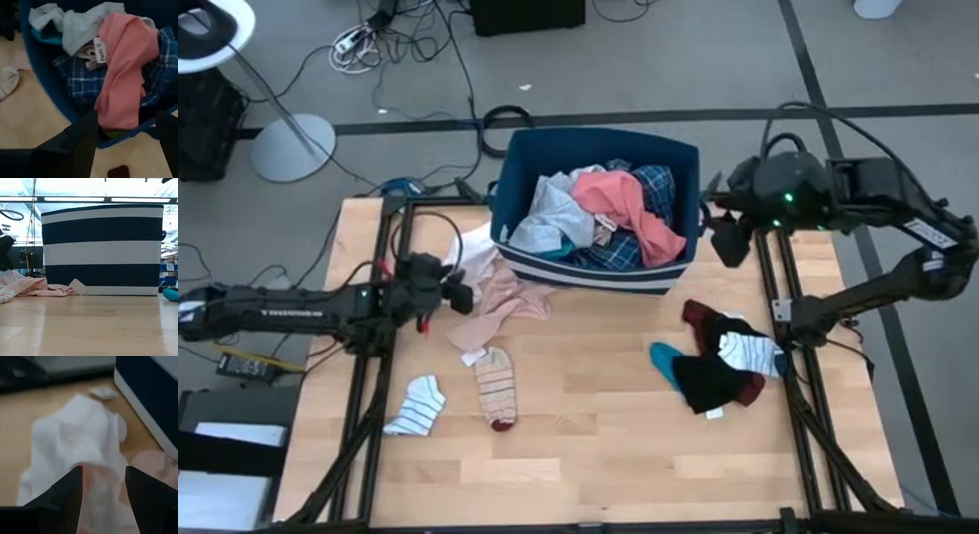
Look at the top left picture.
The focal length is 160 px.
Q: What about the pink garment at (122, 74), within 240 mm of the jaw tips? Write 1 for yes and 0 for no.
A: 1
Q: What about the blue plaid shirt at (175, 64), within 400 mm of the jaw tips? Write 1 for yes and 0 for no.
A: 1
